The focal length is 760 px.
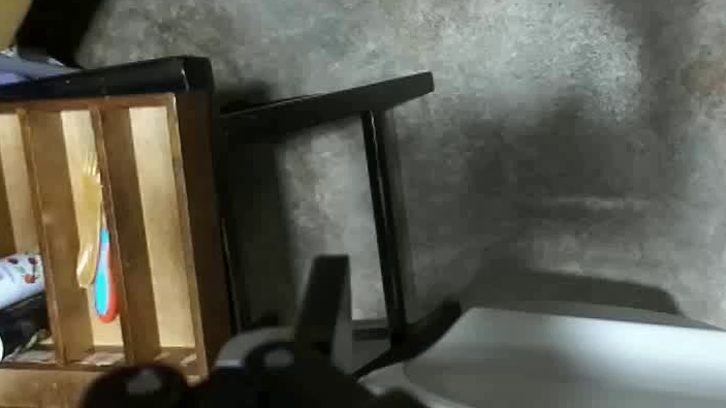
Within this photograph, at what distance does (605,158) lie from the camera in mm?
1219

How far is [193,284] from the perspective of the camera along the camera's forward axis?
65.9 cm

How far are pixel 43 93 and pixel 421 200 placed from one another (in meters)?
0.742

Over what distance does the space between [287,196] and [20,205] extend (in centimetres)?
69.6

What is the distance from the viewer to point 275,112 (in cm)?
80.4

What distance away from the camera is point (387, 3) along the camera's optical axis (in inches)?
50.43

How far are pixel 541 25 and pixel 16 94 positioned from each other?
81.5cm

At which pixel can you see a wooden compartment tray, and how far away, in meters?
(167,225), 0.673 meters

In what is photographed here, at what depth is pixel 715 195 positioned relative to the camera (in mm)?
1178

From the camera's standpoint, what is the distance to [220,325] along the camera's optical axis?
68.3 centimetres

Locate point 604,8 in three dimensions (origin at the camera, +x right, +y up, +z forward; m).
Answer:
(0.385, 0.312, 1.179)

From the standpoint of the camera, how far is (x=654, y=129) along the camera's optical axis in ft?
3.899

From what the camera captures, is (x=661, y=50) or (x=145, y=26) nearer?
(x=661, y=50)

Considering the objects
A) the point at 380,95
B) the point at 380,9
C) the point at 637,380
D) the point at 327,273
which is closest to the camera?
the point at 327,273

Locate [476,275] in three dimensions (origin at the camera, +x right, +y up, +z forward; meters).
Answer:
(0.199, -0.124, 1.315)

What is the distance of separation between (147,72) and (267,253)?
2.497 ft

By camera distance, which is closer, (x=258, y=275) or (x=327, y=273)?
(x=327, y=273)

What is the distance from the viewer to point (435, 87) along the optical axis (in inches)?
50.45
